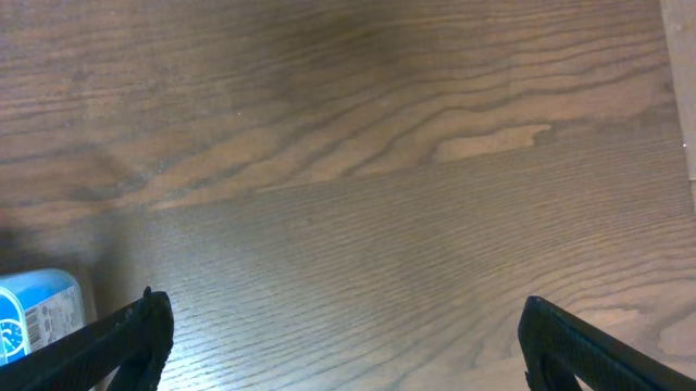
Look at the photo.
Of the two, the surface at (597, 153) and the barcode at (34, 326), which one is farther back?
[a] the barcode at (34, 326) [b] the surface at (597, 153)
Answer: [b]
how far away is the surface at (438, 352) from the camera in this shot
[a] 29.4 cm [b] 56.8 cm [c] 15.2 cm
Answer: [a]
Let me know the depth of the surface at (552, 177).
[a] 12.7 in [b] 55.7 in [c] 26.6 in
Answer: [a]
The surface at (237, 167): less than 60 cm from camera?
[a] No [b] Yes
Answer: [b]
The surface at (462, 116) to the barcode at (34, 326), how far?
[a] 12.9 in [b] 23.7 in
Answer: [a]
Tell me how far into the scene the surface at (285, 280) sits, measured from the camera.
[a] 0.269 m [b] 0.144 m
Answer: [a]
